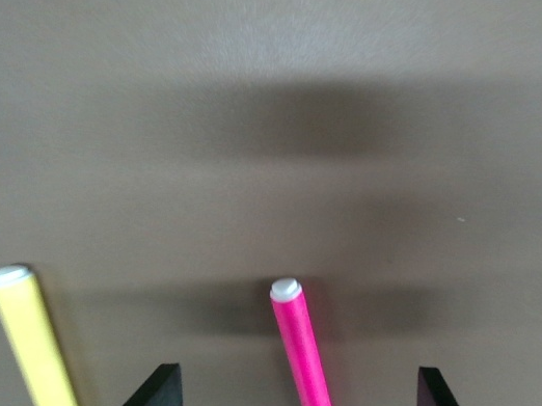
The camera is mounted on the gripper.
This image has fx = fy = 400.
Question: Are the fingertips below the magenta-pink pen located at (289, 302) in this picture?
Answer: Yep.

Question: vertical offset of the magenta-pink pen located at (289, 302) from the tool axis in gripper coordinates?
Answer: 2.2 centimetres up.

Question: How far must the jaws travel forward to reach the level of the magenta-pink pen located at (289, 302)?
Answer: 2.8 centimetres.

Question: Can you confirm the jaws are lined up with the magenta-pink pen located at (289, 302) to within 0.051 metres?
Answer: Yep.

